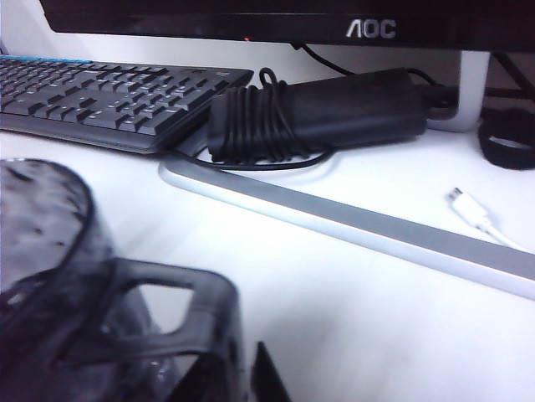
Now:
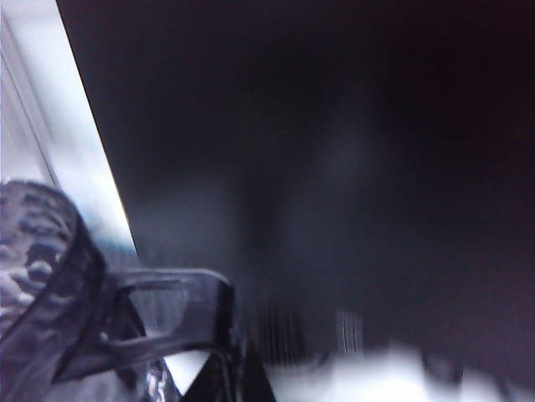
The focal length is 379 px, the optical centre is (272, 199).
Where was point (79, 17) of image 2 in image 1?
out of view
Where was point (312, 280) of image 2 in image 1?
out of view
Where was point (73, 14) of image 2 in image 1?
out of view
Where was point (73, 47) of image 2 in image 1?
out of view
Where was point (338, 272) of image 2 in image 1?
out of view
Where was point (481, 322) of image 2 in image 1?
out of view
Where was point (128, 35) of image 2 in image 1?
out of view
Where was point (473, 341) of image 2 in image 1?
out of view
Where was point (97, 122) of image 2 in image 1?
out of view
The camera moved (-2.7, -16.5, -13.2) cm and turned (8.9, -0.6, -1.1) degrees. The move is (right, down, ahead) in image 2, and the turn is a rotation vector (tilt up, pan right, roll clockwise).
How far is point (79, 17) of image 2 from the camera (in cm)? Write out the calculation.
Match in image 1: out of view, so can't triangulate
Depth ~ 32.0 cm
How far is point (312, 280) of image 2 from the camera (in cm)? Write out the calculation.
Match in image 1: out of view, so can't triangulate
Depth ~ 32.2 cm
